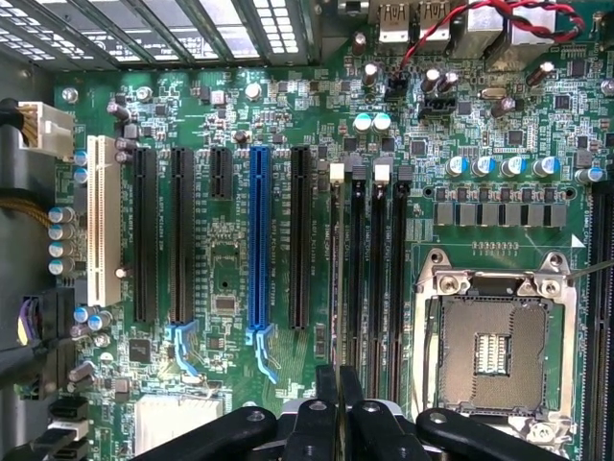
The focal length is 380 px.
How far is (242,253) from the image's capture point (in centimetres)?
19.7

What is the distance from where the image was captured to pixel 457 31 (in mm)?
167

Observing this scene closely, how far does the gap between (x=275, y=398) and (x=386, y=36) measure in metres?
0.186

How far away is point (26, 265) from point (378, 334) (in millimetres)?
184

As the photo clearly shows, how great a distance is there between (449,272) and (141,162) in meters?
0.163

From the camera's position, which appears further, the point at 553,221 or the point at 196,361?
the point at 196,361

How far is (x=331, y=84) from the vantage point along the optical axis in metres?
0.190

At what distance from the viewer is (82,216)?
20.2cm

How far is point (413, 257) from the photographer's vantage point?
18.9 centimetres

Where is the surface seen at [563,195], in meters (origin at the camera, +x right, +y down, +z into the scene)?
(0.124, -0.019, 0.181)

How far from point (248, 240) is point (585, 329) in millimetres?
171

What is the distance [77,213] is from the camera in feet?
0.661

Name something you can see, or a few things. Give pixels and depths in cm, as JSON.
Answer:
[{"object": "ram", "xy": [337, 279], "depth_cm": 18.9}, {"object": "open processor socket", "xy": [493, 347], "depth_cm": 18.5}]

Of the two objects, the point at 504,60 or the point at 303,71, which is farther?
the point at 303,71

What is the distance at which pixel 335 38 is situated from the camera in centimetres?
18.8

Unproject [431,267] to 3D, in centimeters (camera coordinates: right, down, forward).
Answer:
(6.2, 1.6, 18.7)

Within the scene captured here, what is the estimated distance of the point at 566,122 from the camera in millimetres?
179
